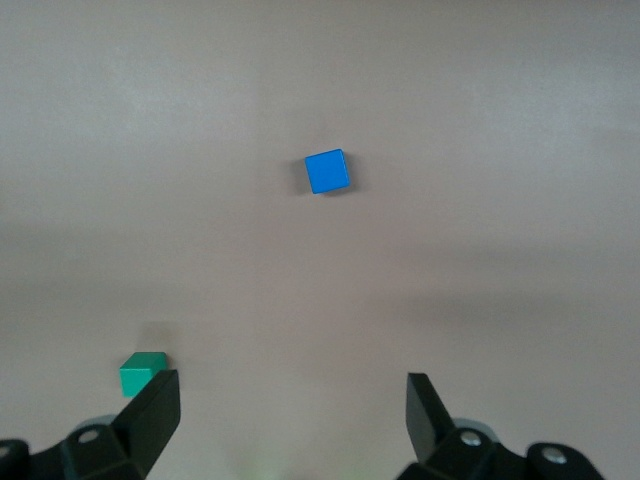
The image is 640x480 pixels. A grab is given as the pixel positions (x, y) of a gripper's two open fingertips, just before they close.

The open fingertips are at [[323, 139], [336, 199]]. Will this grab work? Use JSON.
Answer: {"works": true}

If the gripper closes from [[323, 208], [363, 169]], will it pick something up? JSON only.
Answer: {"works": false, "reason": "slips"}

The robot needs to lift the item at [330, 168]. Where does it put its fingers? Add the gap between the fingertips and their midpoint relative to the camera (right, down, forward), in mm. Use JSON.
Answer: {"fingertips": [[302, 177], [352, 164]], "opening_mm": 71, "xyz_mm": [6, -97, 533]}

